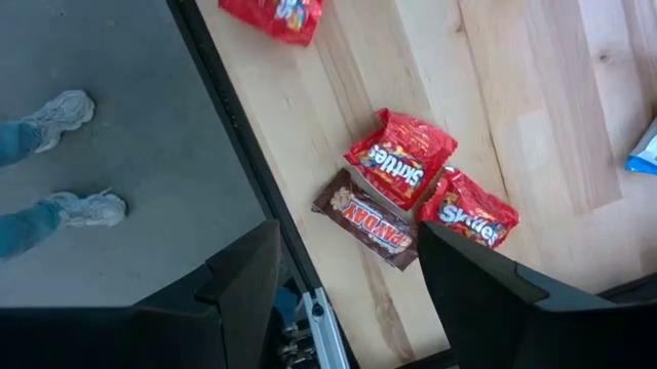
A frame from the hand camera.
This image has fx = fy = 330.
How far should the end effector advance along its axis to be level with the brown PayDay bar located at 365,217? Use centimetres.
Still 14.0 centimetres.
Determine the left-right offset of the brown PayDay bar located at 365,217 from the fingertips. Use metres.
0.020 metres to the right.
